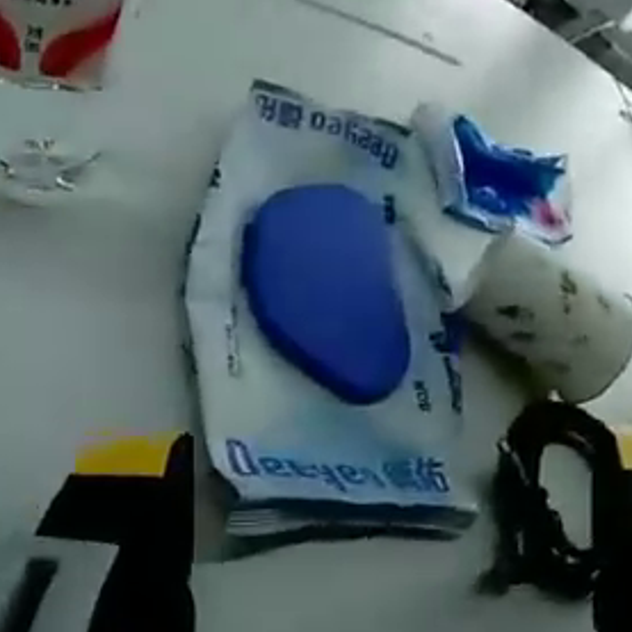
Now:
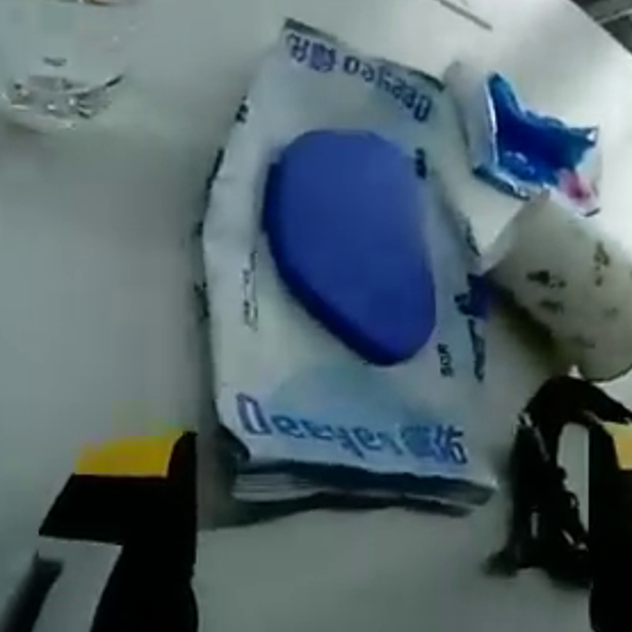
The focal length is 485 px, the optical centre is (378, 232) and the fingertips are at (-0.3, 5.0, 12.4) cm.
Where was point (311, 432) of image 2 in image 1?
[296, 471]
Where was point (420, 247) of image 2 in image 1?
[393, 290]
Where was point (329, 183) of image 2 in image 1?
[303, 237]
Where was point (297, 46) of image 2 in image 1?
[266, 106]
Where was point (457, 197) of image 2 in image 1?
[427, 238]
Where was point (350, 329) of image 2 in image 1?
[328, 373]
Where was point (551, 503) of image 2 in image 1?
[535, 521]
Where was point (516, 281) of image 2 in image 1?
[487, 316]
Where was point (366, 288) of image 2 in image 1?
[342, 334]
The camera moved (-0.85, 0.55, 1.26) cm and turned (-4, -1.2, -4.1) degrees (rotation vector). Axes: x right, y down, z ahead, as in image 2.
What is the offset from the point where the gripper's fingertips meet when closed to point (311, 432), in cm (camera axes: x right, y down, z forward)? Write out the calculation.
Match in image 1: (296, 471)
Lens distortion: too large to triangulate
Depth by eye ≈ 12.7 cm
Right of the camera ≈ -1.9 cm
Down from the camera ≈ 5.6 cm
Offset = (right, down, depth) - fingertips = (-1.9, 5.6, 12.7) - (-0.3, 5.0, 12.4) = (-1.6, 0.6, 0.3) cm
Between the fingers? yes
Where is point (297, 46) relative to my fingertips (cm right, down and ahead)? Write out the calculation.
Match in image 1: (266, 106)
Lens distortion: too large to triangulate
Depth by eye ≈ 22.8 cm
Right of the camera ≈ -4.0 cm
Down from the camera ≈ -9.3 cm
Offset = (right, down, depth) - fingertips = (-4.0, -9.3, 22.8) - (-0.3, 5.0, 12.4) = (-3.7, -14.3, 10.4) cm
Between the fingers? no
